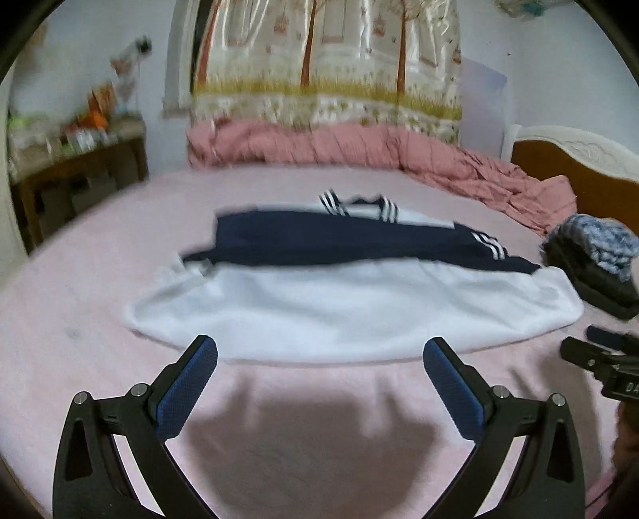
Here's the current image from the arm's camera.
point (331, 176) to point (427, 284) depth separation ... 54 centimeters
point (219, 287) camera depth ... 24 centimeters
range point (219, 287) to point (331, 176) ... 67 centimeters
